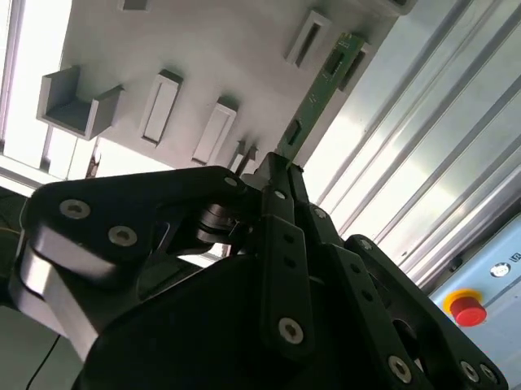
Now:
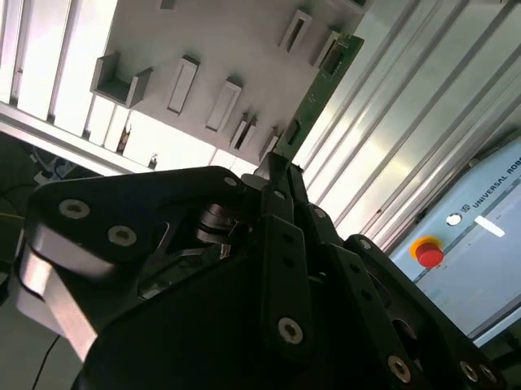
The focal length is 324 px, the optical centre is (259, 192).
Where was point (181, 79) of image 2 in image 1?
[159, 100]
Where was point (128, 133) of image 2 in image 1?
[97, 163]
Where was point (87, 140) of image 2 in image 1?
[47, 172]
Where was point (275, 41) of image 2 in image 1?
[281, 52]
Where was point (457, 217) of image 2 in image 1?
[505, 267]
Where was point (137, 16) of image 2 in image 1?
[99, 20]
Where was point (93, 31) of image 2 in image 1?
[44, 38]
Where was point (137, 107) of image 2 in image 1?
[105, 135]
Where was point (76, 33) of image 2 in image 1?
[23, 41]
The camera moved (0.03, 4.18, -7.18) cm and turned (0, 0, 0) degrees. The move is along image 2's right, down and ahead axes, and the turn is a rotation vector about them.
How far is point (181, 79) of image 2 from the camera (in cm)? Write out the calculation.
Match in image 1: (159, 100)
Lens distortion: small
Corrected for the turn = (159, 100) rotated by (0, 0, 0) degrees = (159, 100)
Parallax in x = 159 − 181 = -22 px
Pixels from centre = 159 − 259 = -100 px
Depth = (focal length × move right − pixels from centre × move ahead) / parallax = (324 × 0.03 − (-100) × (-7.18)) / (-22) = (9.72 − 718) / (-22) = -708.28 / (-22) = 32.2 cm
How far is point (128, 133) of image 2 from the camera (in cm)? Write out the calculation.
Match in image 1: (97, 163)
Lens distortion: small
Corrected for the turn = (97, 163) rotated by (0, 0, 0) degrees = (97, 163)
Parallax in x = 97 − 128 = -31 px
Pixels from centre = 97 − 259 = -162 px
Depth = (focal length × move right − pixels from centre × move ahead) / parallax = (324 × 0.03 − (-162) × (-7.18)) / (-31) = (9.72 − 1163.16) / (-31) = -1153.44 / (-31) = 37.2 cm
